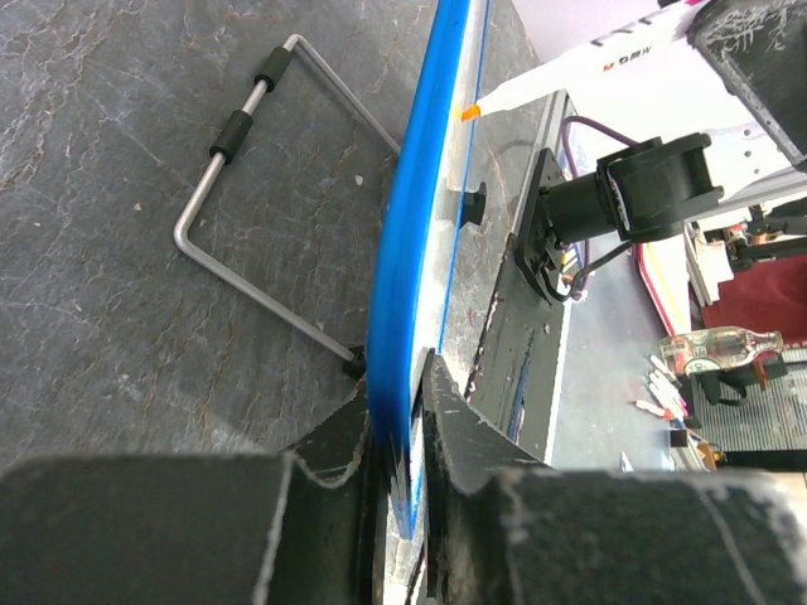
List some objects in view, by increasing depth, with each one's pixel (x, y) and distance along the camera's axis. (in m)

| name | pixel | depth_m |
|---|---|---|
| white marker | [632, 42] | 0.148 |
| white marker | [658, 411] | 0.721 |
| clear glass bottle | [725, 347] | 0.747 |

